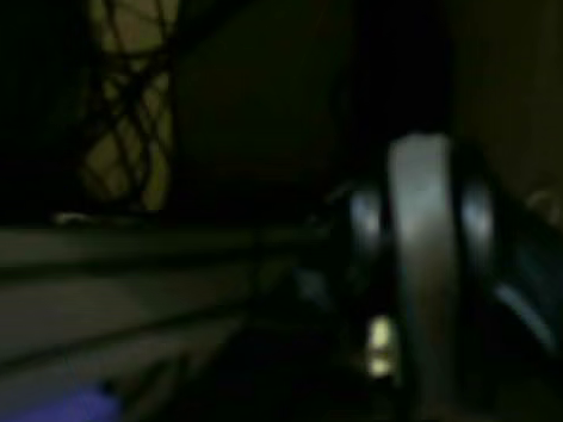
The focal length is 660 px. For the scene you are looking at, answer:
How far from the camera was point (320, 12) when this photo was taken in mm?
507

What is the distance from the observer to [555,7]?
1.452ft

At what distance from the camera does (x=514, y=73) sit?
45.1 cm

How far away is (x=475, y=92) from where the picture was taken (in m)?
0.46

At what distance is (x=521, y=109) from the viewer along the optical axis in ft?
1.47

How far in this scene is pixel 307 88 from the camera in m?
0.51
